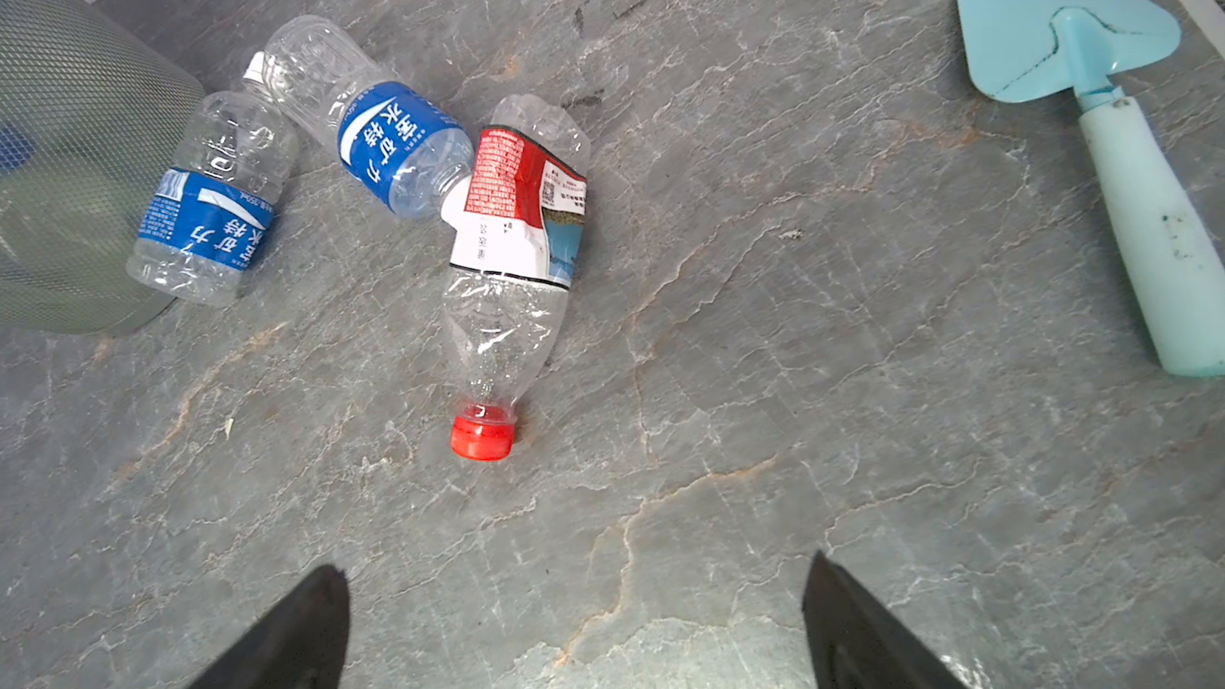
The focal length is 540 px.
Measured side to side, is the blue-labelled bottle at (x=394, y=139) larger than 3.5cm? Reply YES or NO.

YES

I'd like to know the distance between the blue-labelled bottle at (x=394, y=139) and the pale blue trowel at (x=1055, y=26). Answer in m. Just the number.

0.310

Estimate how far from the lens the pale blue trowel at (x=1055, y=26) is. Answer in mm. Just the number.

226

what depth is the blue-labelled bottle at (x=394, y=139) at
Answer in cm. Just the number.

29.5

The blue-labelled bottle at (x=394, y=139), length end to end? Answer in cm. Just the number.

13.6

